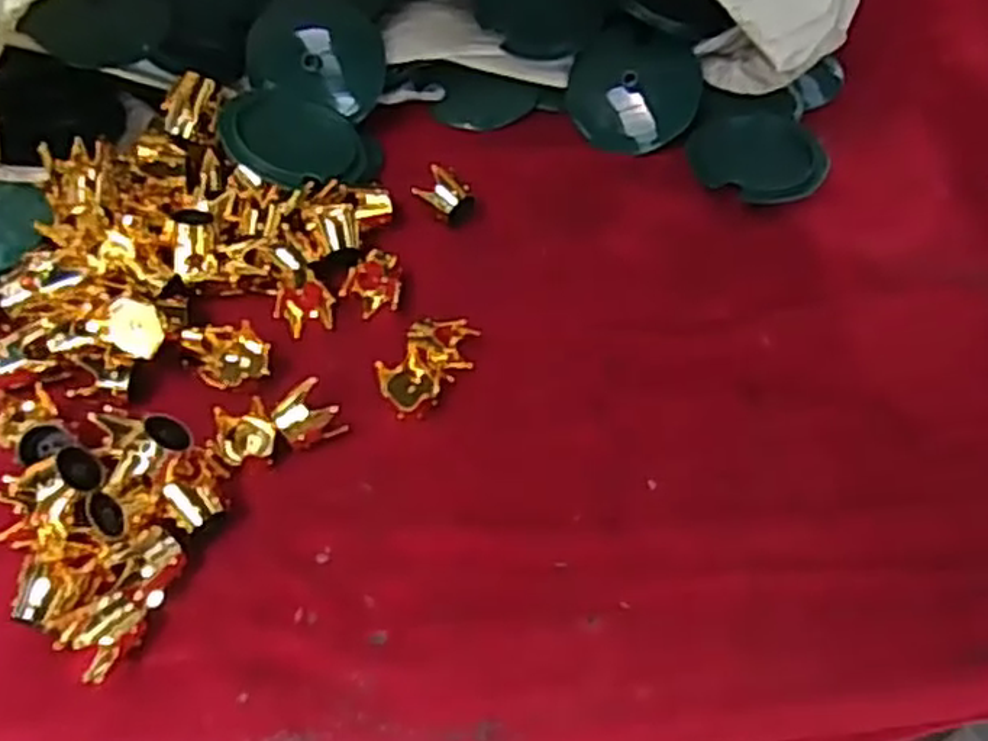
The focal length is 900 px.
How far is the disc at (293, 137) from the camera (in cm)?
47.2
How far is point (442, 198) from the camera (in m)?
0.462
